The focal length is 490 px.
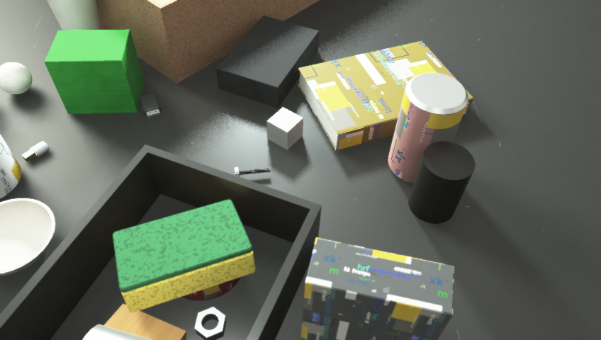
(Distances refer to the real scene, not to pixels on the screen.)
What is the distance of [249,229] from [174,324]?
126 mm

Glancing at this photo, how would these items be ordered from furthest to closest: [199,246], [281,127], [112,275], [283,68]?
[283,68] → [281,127] → [112,275] → [199,246]

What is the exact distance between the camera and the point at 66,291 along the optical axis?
0.45 meters

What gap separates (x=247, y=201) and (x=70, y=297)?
190 millimetres

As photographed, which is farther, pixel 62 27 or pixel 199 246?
pixel 62 27

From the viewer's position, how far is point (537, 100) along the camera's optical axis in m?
0.69

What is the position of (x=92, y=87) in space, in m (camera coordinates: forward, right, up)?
(0.618, -0.263, 0.104)

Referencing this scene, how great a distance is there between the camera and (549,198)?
581 mm

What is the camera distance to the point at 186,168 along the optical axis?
50.3 cm

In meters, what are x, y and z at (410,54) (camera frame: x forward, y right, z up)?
(0.705, 0.159, 0.166)

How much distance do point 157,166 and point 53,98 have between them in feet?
0.83

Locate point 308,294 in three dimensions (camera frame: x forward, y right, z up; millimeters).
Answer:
(337, 6, -86)

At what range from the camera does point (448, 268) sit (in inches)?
13.18

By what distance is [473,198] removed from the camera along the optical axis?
578 millimetres

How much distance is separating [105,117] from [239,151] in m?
0.19

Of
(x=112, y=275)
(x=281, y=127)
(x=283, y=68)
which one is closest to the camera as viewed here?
(x=112, y=275)

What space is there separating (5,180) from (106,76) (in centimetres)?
16.7

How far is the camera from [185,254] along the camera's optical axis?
0.42m

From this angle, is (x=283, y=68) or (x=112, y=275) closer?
(x=112, y=275)

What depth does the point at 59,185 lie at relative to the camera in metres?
0.57

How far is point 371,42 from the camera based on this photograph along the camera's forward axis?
0.77 meters

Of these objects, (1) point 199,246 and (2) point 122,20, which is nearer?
(1) point 199,246

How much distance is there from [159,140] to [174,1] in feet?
0.58
